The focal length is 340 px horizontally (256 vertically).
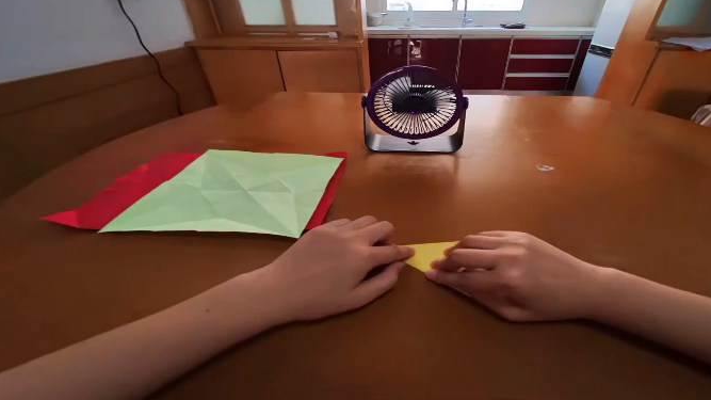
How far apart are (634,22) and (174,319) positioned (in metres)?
2.327

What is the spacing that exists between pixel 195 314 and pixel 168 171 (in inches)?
14.17

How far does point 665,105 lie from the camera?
1.465 metres

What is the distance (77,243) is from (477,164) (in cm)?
54.0

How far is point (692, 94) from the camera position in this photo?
141.1cm

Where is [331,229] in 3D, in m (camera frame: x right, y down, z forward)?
(-0.019, 0.031, 0.307)

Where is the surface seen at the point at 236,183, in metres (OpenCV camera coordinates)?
(-0.157, -0.034, 0.487)

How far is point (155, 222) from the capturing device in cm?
41.7

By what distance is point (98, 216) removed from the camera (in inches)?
17.54

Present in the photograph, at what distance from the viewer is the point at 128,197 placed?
0.481 meters

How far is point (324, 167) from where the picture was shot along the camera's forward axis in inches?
19.63

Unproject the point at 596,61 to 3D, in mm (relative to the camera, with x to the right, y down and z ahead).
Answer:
(1724, -1305, 2047)

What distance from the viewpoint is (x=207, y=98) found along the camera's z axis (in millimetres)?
1927

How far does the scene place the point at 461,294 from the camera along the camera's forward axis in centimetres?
29.8

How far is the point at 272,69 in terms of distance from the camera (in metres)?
1.685

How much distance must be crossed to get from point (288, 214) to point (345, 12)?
1.805m
